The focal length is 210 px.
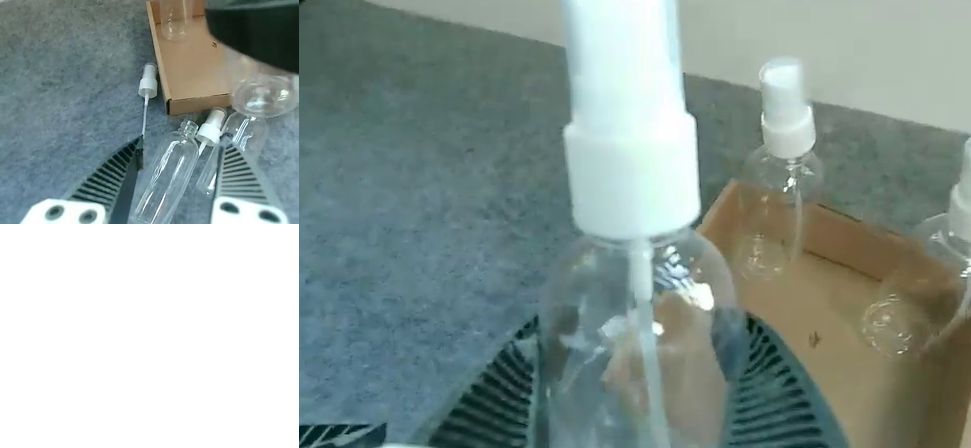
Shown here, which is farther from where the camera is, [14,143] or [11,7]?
[11,7]

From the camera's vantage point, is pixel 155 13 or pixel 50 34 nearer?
pixel 155 13

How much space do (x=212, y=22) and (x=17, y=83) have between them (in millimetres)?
287

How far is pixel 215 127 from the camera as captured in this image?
224 mm

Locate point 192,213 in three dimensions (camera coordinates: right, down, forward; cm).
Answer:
(4.3, 10.1, 20.9)

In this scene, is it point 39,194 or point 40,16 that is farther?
point 40,16

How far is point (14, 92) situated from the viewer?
28.6cm

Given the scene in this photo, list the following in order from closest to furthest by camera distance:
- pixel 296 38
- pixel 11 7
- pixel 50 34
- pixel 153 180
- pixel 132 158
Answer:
pixel 296 38 < pixel 132 158 < pixel 153 180 < pixel 50 34 < pixel 11 7

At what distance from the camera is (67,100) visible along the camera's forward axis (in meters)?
0.273

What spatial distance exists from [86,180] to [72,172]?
159mm

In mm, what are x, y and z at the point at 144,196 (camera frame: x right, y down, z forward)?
(-5, 89, 219)

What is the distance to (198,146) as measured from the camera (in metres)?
0.233

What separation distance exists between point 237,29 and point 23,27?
0.353m

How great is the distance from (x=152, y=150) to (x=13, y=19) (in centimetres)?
31.3

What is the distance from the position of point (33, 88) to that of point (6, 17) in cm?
16.0

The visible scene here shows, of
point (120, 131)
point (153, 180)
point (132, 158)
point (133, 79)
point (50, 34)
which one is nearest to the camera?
point (132, 158)

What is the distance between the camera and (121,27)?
0.314 metres

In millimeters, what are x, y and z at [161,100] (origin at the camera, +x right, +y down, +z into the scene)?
(15, -13, 261)

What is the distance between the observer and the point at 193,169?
0.226 meters

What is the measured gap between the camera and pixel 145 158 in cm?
23.5

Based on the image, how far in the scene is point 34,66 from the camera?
0.300 metres

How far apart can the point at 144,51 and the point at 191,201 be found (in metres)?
0.198

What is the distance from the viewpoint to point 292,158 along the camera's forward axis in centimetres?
22.2
